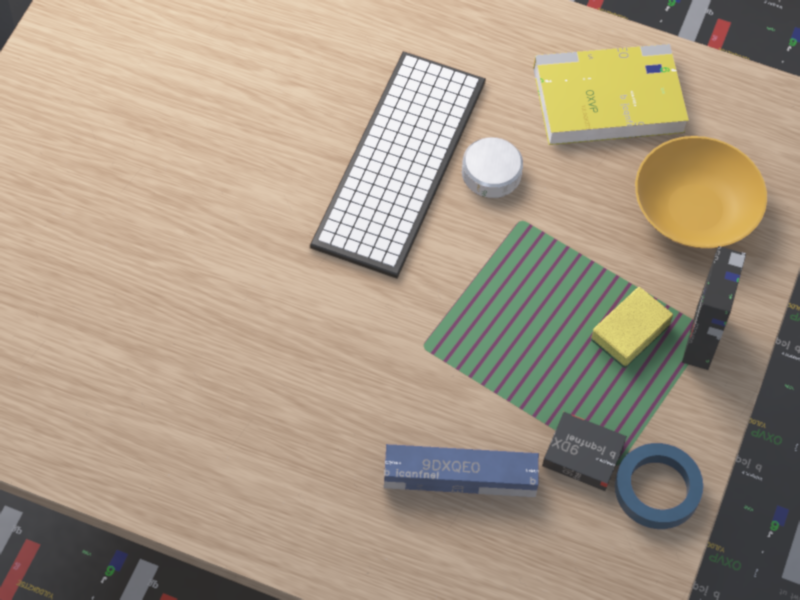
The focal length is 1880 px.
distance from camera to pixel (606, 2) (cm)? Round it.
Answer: ~383 cm
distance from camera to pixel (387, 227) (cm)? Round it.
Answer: ~260 cm
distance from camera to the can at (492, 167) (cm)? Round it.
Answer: ~263 cm
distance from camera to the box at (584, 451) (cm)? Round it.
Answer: ~243 cm
